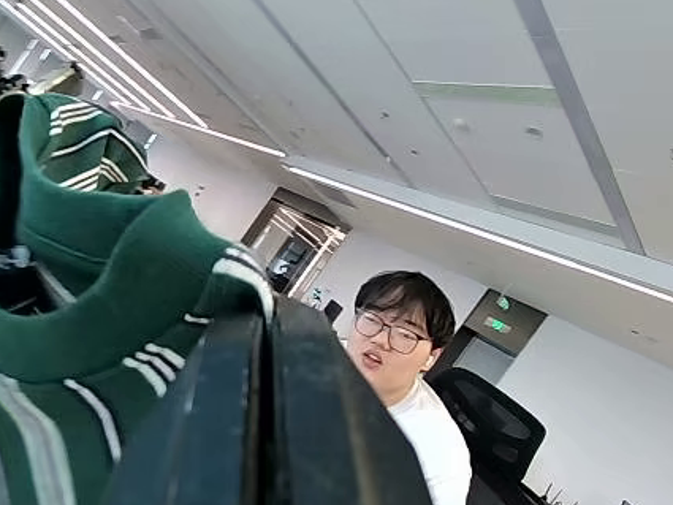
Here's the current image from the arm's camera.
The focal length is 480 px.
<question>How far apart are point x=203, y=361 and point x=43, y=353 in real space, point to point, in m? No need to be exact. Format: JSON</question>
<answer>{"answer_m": 0.05}</answer>
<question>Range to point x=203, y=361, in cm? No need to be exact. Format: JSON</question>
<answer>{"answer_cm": 7}</answer>
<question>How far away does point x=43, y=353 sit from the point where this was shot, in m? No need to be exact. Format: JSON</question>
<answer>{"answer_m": 0.10}</answer>
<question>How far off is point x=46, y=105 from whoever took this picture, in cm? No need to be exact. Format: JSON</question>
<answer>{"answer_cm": 13}</answer>
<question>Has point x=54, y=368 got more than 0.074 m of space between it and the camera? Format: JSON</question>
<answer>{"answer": true}</answer>
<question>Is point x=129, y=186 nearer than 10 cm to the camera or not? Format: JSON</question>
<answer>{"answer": false}</answer>
